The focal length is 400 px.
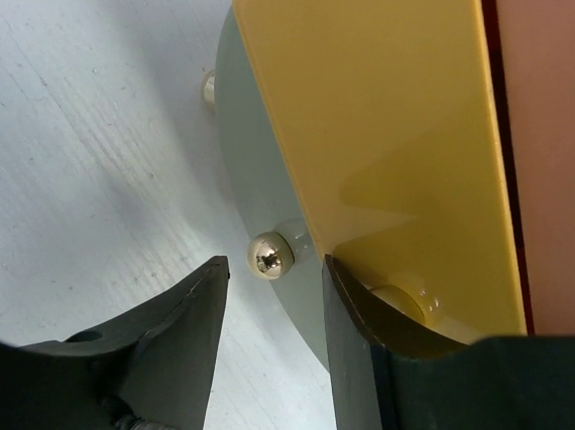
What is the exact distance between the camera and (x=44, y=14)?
0.576 ft

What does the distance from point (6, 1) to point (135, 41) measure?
0.052 meters

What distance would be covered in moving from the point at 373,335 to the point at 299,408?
0.807 feet

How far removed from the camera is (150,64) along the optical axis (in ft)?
0.662

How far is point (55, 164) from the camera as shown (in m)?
0.185

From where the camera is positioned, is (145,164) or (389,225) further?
(145,164)

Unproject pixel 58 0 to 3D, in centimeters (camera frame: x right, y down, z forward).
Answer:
(-10.3, -9.6, 17.7)

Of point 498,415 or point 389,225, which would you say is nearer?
point 498,415

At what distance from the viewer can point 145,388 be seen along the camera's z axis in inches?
2.59

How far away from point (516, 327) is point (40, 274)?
0.198 metres

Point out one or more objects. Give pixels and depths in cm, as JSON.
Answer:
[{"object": "small gold knob", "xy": [268, 254], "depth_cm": 18.1}]

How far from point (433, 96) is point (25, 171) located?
17.7cm

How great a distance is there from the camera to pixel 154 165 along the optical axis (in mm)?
210

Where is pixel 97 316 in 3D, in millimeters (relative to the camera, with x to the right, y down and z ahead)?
(-99, 53, 204)

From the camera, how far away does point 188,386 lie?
0.092 metres

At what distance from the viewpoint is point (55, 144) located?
184mm

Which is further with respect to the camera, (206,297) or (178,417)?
(206,297)

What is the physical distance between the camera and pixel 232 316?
9.72 inches
